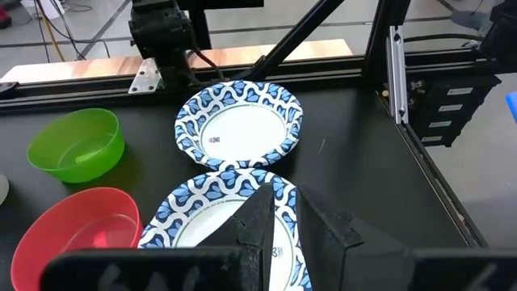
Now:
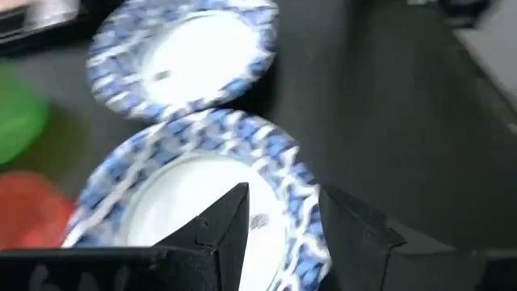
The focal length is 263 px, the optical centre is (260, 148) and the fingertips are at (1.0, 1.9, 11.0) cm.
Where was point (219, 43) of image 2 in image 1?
[257, 125]
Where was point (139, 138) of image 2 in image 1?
[201, 178]
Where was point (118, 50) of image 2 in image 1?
[189, 118]
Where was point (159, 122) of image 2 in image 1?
[216, 170]
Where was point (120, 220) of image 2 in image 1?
[174, 235]
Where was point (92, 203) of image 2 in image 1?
[161, 217]
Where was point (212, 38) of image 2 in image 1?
[253, 121]
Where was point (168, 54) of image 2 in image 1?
[221, 126]
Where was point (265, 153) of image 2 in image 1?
[285, 204]
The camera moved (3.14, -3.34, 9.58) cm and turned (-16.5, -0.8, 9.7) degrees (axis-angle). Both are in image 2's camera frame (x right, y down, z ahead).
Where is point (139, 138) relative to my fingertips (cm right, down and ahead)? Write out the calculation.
In image 1: (201, 178)
Lens distortion: small
Without the rotation = (201, 178) rotated by (16.5, 0.8, -9.7) degrees = (204, 111)
Shift in x = 204 - 139 = 65 px
Pixels from centre = 204 - 260 = -56 px
Depth = (focal length · move right - pixels from centre · move ahead) / shift = (263 · 3.14 - (-56) · 9.58) / 65 = (825.82 - (-536.48)) / 65 = 1362.3 / 65 = 21.0 cm
Right of the camera = (x - centre x) · depth / focal length = (139 - 260) · 21.0 / 263 = -9.7 cm
Down from the camera = (y - centre y) · depth / focal length = (138 - 148) · 21.0 / 263 = -0.8 cm
Offset = (right, down, depth) - fingertips = (-9.7, -0.8, 21.0) - (1.0, 1.9, 11.0) = (-10.7, -2.7, 10.0) cm
Is that point where the fingertips would close? no
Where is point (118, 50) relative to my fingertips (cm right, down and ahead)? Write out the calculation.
In image 1: (189, 118)
Lens distortion: small
Without the rotation = (189, 118) rotated by (16.5, 0.8, -9.7) degrees = (177, 51)
Shift in x = 177 - 118 = 59 px
Pixels from centre = 177 - 260 = -83 px
Depth = (focal length · move right - pixels from centre · move ahead) / shift = (263 · 3.14 - (-83) · 9.58) / 59 = (825.82 - (-795.14)) / 59 = 1620.96 / 59 = 27.5 cm
Right of the camera ≈ -15.1 cm
Down from the camera ≈ -10.4 cm
Offset = (right, down, depth) - fingertips = (-15.1, -10.4, 27.5) - (1.0, 1.9, 11.0) = (-16.1, -12.3, 16.5) cm
Is that point where the fingertips would close? no
